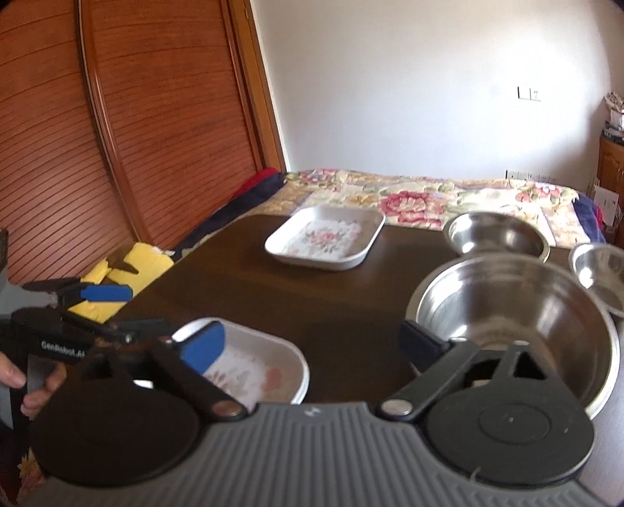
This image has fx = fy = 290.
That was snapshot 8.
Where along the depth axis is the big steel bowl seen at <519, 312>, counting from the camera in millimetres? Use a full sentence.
Measured from the camera, the big steel bowl seen at <519, 312> is 208 millimeters away.
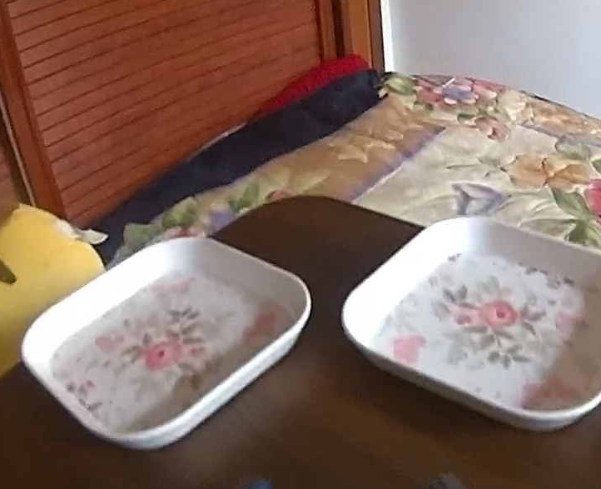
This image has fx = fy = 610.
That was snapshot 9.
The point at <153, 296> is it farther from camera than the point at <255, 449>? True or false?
true
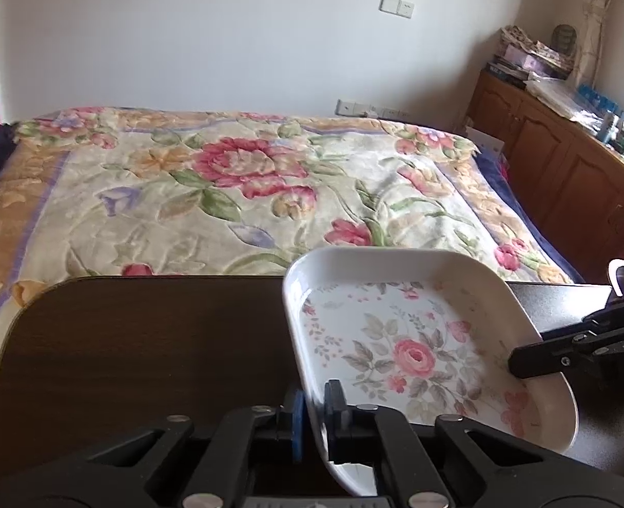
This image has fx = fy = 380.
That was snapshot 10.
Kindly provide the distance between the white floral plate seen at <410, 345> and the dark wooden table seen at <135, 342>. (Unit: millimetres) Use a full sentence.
The 3D distance between the white floral plate seen at <410, 345> and the dark wooden table seen at <135, 342> comes to 143 millimeters.
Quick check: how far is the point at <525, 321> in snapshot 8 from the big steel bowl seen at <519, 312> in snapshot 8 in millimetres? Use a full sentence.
Taking depth into account, the point at <525, 321> in snapshot 8 and the big steel bowl seen at <519, 312> in snapshot 8 are 12 millimeters apart.
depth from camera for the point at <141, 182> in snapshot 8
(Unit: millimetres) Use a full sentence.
From where the picture was taken, the point at <141, 182> in snapshot 8 is about 820 millimeters away.
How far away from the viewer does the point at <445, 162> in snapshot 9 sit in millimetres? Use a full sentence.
In camera coordinates, the point at <445, 162> in snapshot 9 has a depth of 1067 millimeters.
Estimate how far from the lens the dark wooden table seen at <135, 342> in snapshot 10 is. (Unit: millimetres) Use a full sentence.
The dark wooden table seen at <135, 342> in snapshot 10 is at a depth of 170 millimeters.
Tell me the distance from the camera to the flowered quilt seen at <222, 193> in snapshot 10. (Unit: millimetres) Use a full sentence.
The distance from the camera to the flowered quilt seen at <222, 193> in snapshot 10 comes out to 749 millimeters.
